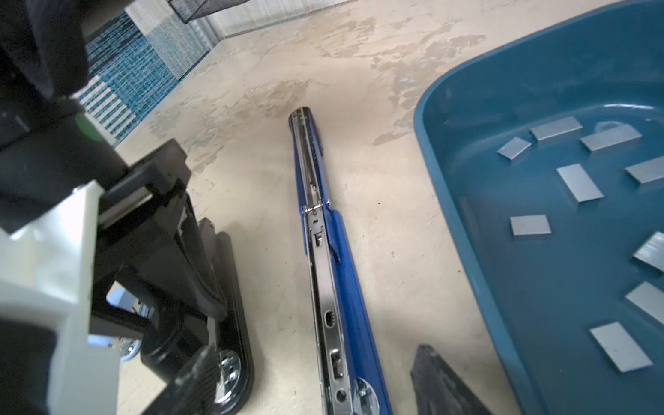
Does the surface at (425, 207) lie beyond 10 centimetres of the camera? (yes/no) yes
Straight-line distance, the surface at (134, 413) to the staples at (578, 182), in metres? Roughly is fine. 0.34 metres
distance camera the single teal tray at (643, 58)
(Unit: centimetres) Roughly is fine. 19 centimetres
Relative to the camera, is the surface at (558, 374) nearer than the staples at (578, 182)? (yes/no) yes
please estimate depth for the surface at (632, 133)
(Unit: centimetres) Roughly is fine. 19 centimetres
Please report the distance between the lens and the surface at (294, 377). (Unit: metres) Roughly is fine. 0.19 metres
